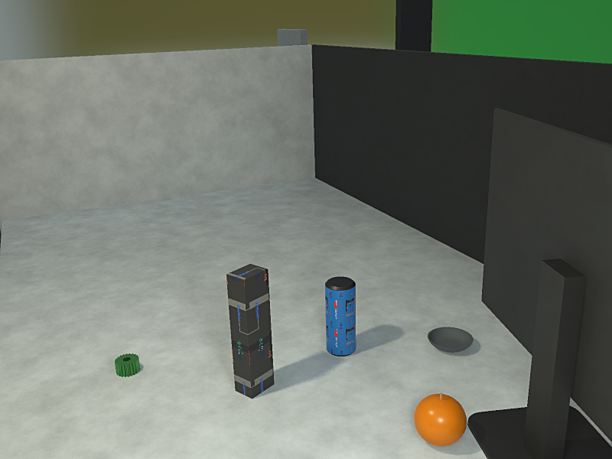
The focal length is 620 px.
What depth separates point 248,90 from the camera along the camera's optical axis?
2125 mm

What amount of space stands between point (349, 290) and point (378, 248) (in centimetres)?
55.8

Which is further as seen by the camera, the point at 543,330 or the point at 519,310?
the point at 519,310

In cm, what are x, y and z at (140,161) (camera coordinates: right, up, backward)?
(-54.3, 22.2, -204.7)

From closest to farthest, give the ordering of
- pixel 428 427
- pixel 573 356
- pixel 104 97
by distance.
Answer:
pixel 573 356, pixel 428 427, pixel 104 97

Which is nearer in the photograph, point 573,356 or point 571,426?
point 573,356

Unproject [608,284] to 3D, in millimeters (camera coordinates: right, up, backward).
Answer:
(325, -59, -671)

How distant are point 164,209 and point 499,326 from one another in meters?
1.169

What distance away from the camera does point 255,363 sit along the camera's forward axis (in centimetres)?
97.7

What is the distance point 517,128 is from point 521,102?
1.543 ft

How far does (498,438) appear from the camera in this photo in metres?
0.862

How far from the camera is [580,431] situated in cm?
87.1

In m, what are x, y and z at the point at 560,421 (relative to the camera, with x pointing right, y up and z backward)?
(0.315, -0.238, -0.774)

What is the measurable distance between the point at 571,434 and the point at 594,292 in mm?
274

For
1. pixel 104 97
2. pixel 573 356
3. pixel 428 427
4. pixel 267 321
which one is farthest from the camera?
pixel 104 97

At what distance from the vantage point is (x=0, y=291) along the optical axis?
1414mm

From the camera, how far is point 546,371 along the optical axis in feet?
2.519

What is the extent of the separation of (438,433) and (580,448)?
0.192 m

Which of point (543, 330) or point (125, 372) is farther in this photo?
point (125, 372)

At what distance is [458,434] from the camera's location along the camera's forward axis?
84.0 cm

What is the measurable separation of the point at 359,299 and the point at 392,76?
71.2cm

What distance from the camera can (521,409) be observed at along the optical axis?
923 mm

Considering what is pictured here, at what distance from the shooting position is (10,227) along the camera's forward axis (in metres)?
1.862
